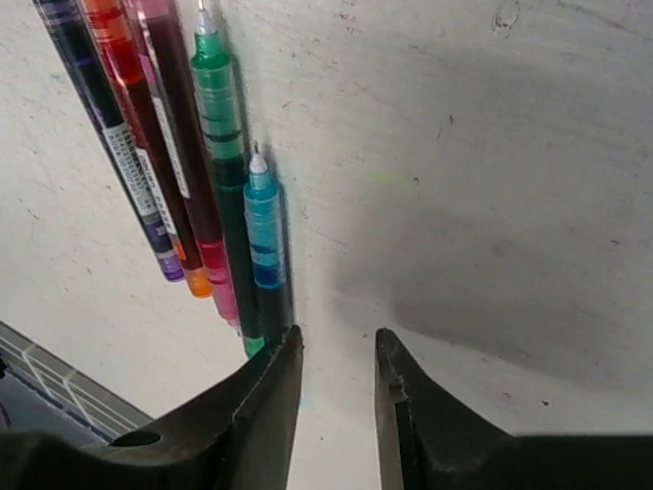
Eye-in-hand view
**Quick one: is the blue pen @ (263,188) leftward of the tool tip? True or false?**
True

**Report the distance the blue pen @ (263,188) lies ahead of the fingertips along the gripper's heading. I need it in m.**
Roughly 0.025 meters

